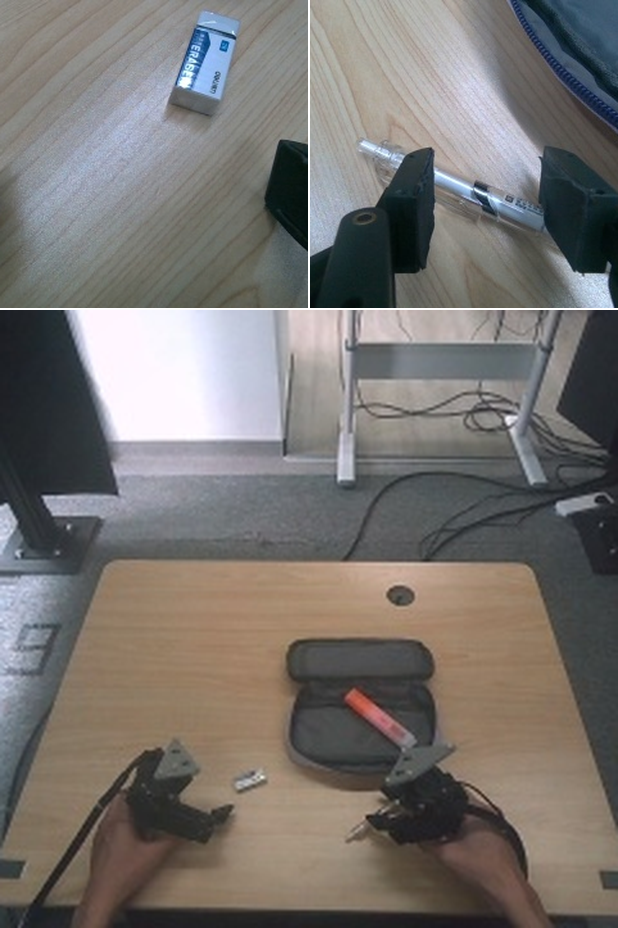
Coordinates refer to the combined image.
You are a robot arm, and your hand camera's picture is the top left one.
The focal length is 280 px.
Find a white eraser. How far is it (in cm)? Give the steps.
Pixel: (205, 60)
Endpoints: (184, 55), (227, 69)
Apparent size = sqrt((227 - 184)^2 + (69 - 55)^2) = 45 px
True size: about 1.7 cm
Depth = focal length * true size / apparent size = 280 * 1.7 / 45 = 10.6 cm
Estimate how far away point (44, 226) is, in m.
0.092
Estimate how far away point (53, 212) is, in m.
0.094
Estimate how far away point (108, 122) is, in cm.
10.8
